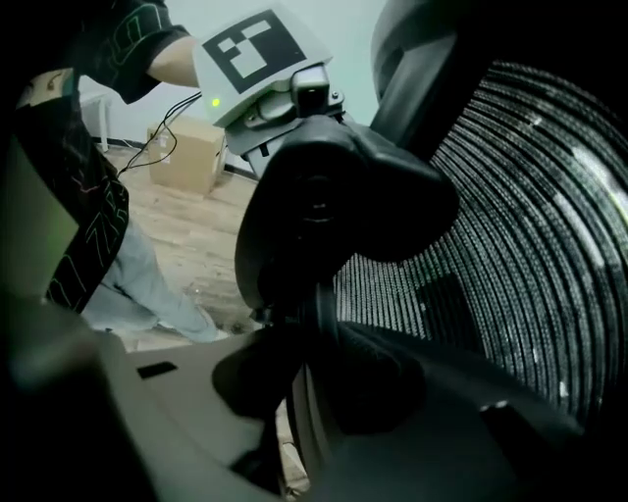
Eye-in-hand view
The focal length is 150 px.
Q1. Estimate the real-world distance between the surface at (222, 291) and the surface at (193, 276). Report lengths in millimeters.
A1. The distance is about 235 mm.

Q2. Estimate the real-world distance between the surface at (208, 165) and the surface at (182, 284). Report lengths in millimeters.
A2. The distance is about 1012 mm.

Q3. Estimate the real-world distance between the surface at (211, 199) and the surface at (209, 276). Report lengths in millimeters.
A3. The distance is about 801 mm.

